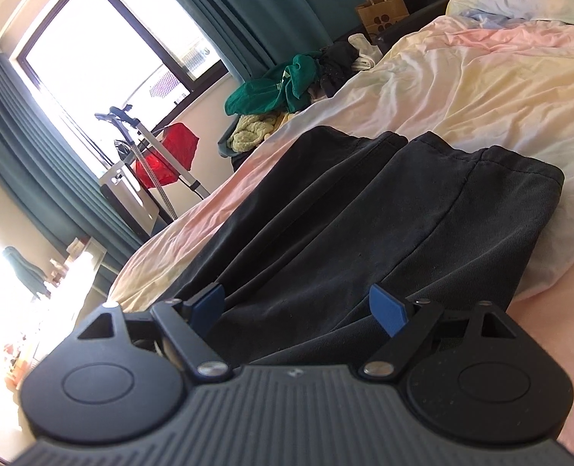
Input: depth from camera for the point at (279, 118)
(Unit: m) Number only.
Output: 1.433
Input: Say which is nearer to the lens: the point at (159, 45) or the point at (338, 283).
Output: point at (338, 283)
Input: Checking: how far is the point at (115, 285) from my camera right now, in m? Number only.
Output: 0.735
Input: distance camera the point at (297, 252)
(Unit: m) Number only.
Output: 0.365
